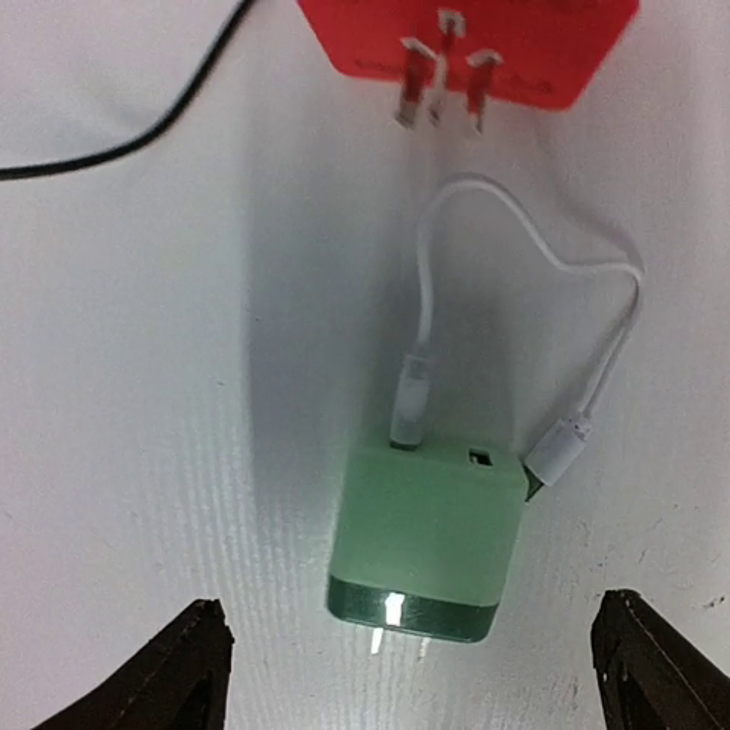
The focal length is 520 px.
If the green charger at (423, 533) were packed so it is in the same image column as the red plug at (533, 53), would that mean pushing it left?
no
For a loop over y counting down from height-1 in top-left-origin pixel coordinates, which is reached first, the red plug at (533, 53) or the green charger at (423, 533)?
the green charger
Would it be a mistake to describe the red plug at (533, 53) as being to the left of the green charger at (423, 533) in this photo?
yes
